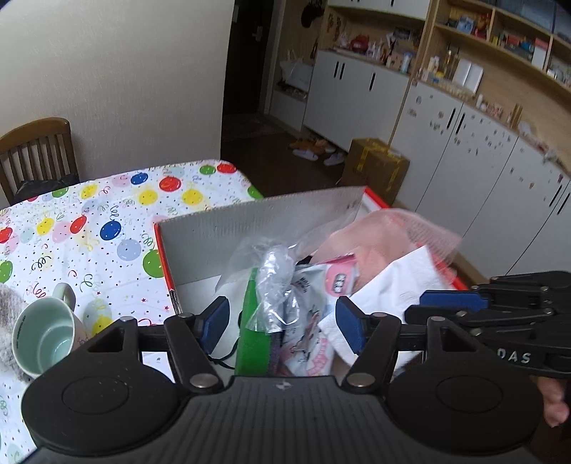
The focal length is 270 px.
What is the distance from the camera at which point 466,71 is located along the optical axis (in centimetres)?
125.1

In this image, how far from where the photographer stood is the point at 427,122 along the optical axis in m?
1.45

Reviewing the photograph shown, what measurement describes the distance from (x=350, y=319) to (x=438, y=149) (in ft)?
5.75

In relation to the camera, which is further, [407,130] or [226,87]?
[226,87]

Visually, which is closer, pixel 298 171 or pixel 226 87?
pixel 298 171

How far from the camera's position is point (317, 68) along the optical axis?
2051mm

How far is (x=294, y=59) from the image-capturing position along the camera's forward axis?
2.44 metres

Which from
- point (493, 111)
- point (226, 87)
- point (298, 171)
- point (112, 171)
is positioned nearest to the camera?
point (112, 171)

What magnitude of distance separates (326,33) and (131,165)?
202.5cm

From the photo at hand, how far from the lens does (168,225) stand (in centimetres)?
25.4

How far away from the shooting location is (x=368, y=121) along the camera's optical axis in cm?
184.4

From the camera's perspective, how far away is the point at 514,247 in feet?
3.84

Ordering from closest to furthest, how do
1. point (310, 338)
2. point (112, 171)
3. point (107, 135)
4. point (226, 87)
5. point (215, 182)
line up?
point (310, 338)
point (215, 182)
point (107, 135)
point (112, 171)
point (226, 87)

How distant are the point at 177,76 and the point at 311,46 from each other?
1.95 m

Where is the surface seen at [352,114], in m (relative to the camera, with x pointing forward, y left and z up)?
(1.942, -0.557, 0.999)

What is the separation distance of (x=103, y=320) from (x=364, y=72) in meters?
2.16

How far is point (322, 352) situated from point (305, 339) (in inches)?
0.73

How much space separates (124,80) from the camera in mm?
815

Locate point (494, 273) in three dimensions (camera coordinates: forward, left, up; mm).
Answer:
(1322, -1360, -221)

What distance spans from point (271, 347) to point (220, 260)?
14.8 centimetres

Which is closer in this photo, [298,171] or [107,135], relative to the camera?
[107,135]

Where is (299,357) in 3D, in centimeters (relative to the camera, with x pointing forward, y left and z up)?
(22.2, -1.5, -10.6)

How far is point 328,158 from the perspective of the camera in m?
2.34
